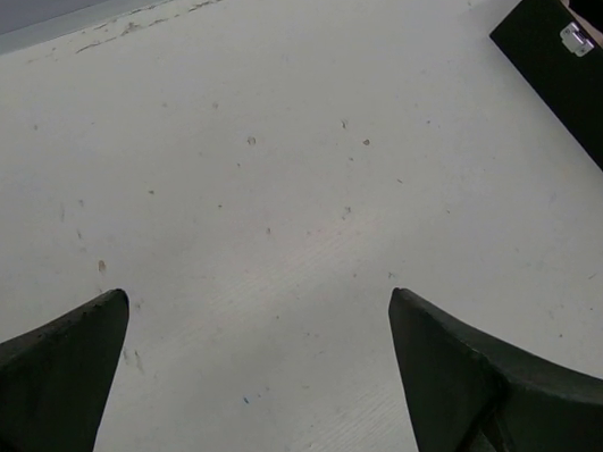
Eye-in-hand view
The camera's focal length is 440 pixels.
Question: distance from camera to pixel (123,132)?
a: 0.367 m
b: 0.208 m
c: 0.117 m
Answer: a

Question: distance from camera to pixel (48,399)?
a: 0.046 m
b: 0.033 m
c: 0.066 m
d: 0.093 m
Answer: d

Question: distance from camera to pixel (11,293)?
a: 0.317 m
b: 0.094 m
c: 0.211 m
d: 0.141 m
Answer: a

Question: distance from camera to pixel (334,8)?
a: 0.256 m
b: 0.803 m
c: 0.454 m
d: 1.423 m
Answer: c

